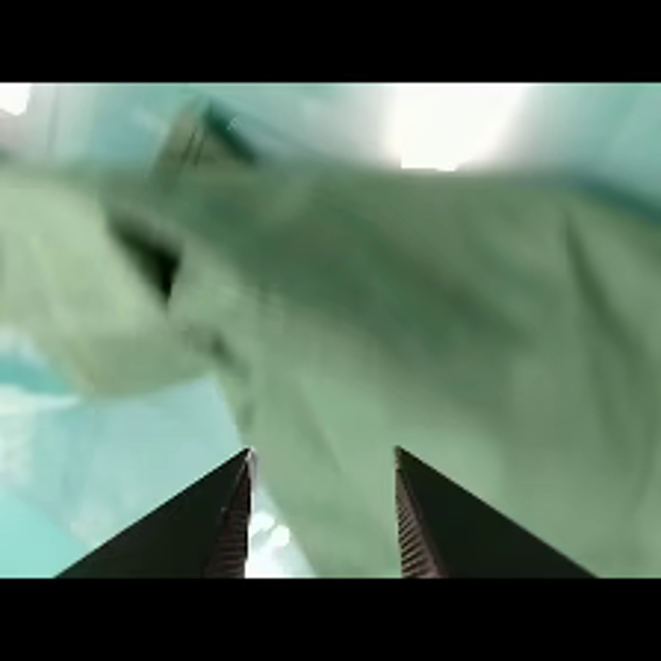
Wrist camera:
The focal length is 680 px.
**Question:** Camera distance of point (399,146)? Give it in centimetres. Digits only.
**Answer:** 26.3

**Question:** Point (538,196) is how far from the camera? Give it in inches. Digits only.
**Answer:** 9.6

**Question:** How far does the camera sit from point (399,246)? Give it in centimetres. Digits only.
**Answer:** 26.4

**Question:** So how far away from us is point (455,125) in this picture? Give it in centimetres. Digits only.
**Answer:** 25.0

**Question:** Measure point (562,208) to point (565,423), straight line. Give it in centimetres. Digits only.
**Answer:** 8.0

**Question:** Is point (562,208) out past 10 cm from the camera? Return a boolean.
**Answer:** true

